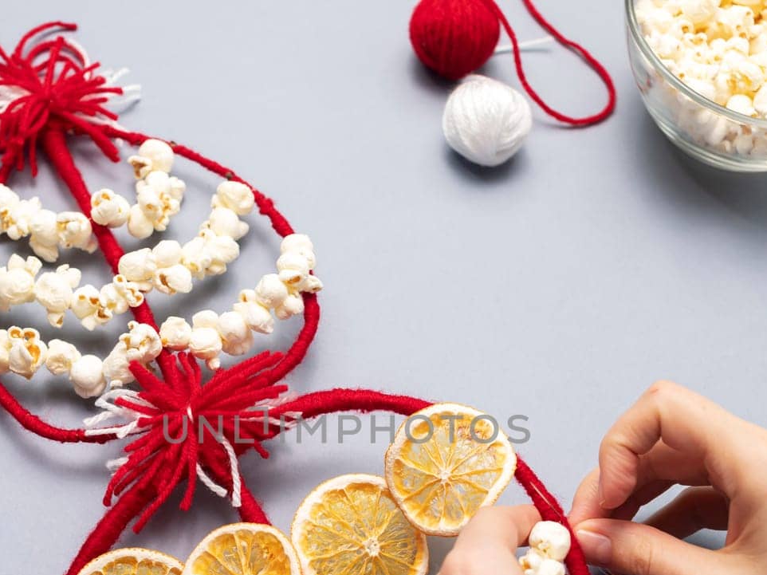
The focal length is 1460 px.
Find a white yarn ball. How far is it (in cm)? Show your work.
Location: (485, 120)
Edge pixels: (450, 93), (520, 147)
Span in pixels = sqrt((520 - 450)^2 + (147 - 93)^2) = 88 px
True span: about 3.9 cm
Distance = focal length * true span / span in pixels = 1460 * 3.9 / 88 = 64.7 cm
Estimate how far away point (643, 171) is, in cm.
67.8
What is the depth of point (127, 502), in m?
0.582
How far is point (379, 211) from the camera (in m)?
0.661
